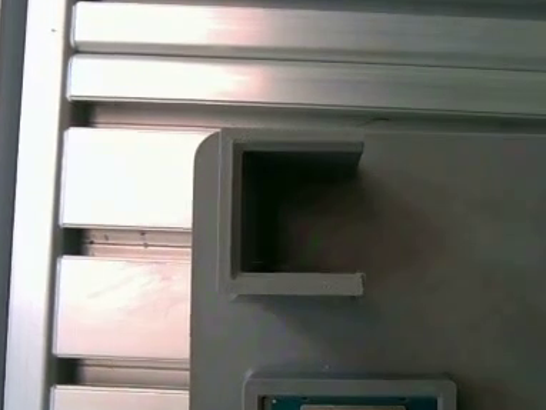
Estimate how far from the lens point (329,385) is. The depth is 0.151 metres.
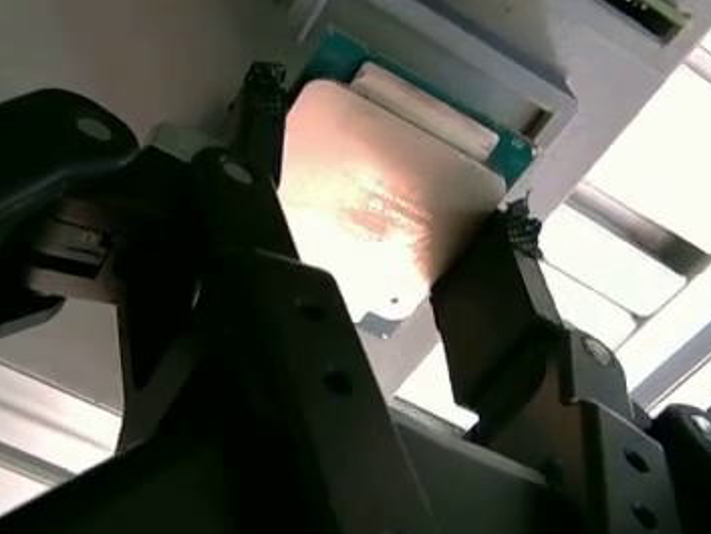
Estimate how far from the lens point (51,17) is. The depth is 0.155 metres.
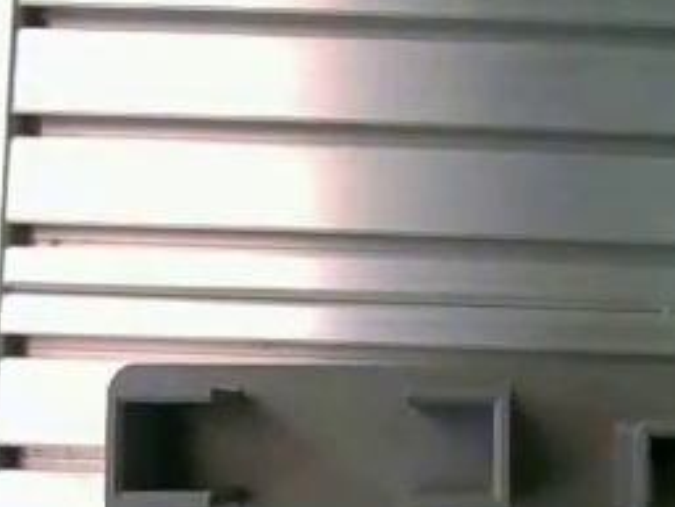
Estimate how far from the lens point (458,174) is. The depth is 0.380 metres.
